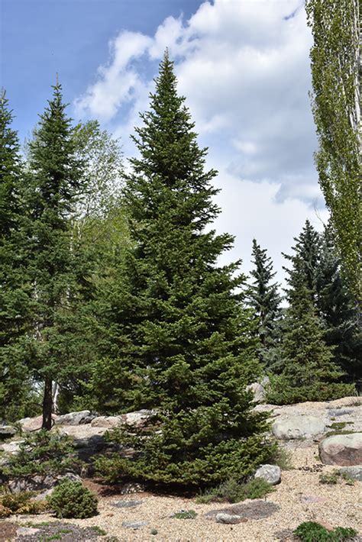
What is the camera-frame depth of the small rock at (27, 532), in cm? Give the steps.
Opposite edges: (16, 532), (39, 531)
True size across the view ≈ 38.7 cm
Apparent size = √((39 - 16)² + (532 - 531)²) = 23 px
Focal length ≈ 430 px
Distance = focal length · true size / apparent size = 430 · 38.7 / 23 = 723.5 cm
